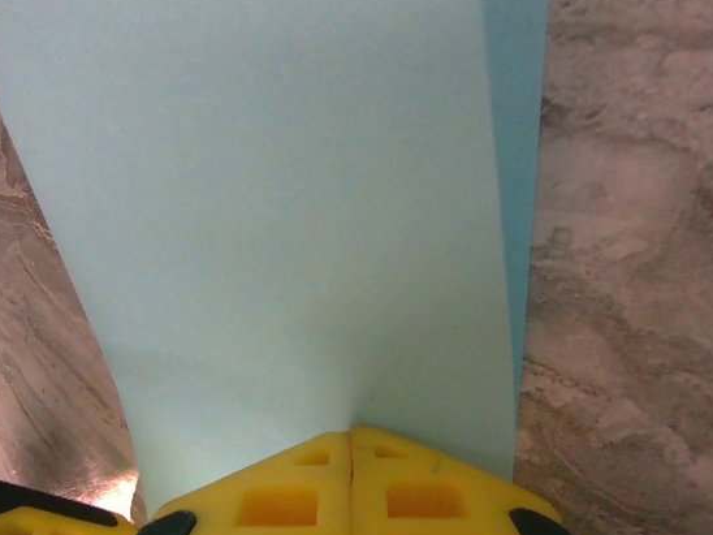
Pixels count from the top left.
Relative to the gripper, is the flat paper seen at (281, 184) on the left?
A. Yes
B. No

A

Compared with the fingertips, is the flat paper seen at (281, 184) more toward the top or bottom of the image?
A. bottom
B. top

B

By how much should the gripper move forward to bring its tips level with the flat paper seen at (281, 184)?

17 mm

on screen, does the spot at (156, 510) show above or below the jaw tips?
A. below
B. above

A

